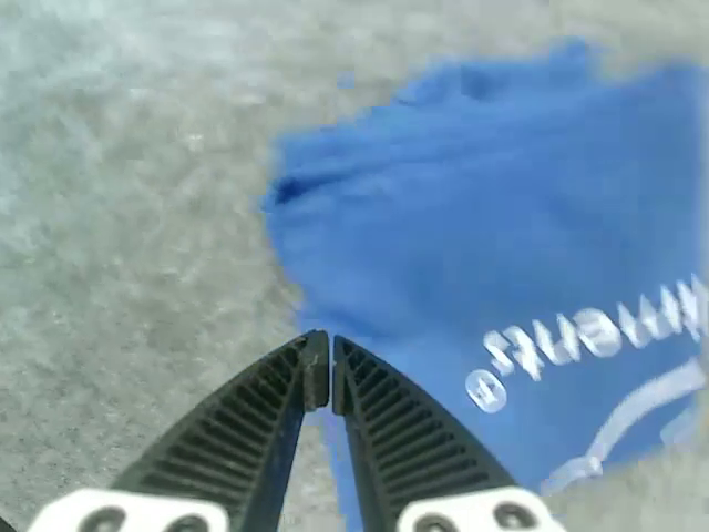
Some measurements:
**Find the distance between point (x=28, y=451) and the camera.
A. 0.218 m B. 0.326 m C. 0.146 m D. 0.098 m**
A.

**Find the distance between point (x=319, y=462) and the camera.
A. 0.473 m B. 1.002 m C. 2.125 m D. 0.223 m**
D.

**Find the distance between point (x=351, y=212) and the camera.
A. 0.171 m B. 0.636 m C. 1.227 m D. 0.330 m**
A.

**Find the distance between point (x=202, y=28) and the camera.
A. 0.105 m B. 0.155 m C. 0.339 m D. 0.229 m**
B.

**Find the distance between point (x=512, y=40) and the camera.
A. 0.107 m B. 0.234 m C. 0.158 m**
C.

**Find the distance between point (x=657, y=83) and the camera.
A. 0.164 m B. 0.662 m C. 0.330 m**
A.

